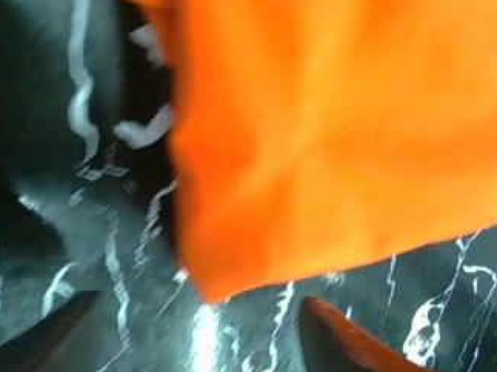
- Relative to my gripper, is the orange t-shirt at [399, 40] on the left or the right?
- right
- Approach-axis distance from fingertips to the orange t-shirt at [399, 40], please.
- 0.049 m
